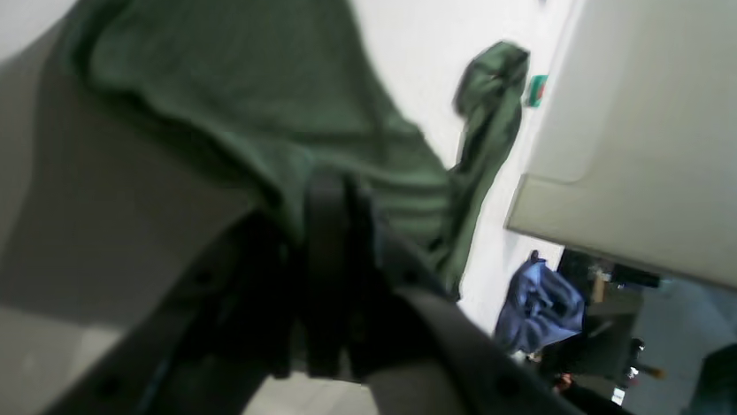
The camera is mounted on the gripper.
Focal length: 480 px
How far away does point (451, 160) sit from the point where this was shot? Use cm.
roughly 53.9 centimeters

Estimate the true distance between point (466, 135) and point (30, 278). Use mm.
roughly 466 millimeters

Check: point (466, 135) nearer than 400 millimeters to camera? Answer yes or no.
no

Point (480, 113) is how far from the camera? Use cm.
roughly 57.4 centimeters

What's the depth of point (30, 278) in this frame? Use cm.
roughly 17.3 centimeters

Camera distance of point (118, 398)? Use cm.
roughly 5.6 centimeters

